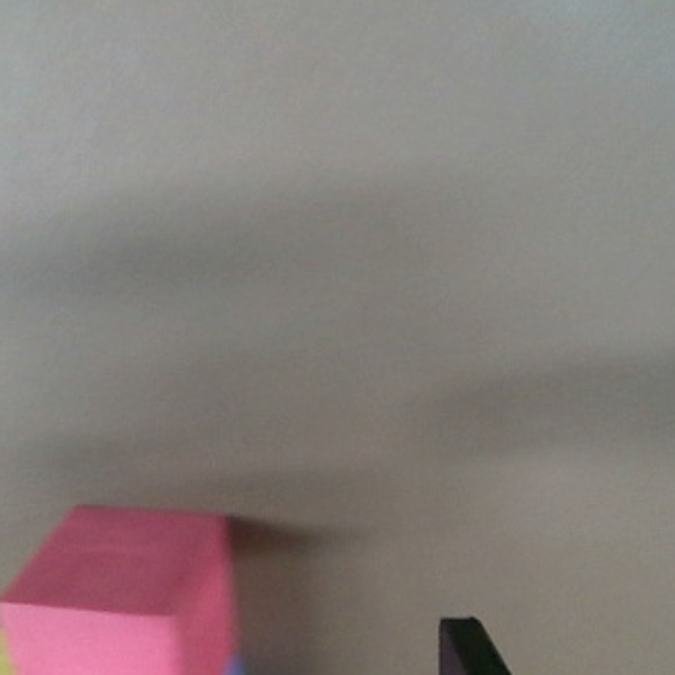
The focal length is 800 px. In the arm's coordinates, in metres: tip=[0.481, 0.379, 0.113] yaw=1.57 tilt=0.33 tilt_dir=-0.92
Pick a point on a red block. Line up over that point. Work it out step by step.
Red block: at (124, 659)
Going straight down, the gripper lands at: (313, 417)
Error right in the image: about -0.044 m
Error up in the image: about -0.056 m
Image right, in the arm's axes = (cos(yaw), sin(yaw)) = (cos(1.57), sin(1.57)) = (0.001, 1.000)
Image up, in the arm's axes = (-sin(yaw), cos(yaw)) = (-1.000, 0.001)
Move = error right * image right + error up * image up = -0.044 * (0.001, 1.000) + (-0.056) * (-1.000, 0.001) = (0.056, -0.044) m
New position = tip + move = (0.481, 0.379) + (0.056, -0.044) = (0.537, 0.335) m
Length of the move = sqrt(0.056^2 + (-0.044)^2) = 0.071 m
Already lined up (within 0.02 m)? 0.071 >= 0.02, so no
